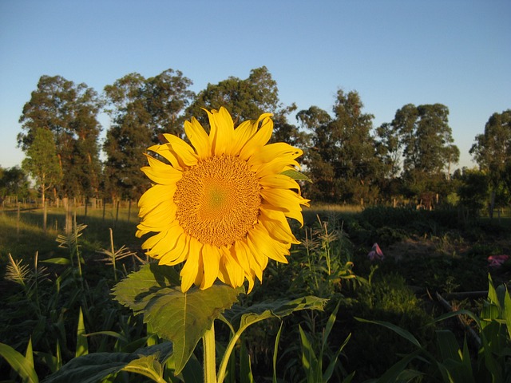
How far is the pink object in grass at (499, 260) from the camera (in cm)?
605.9
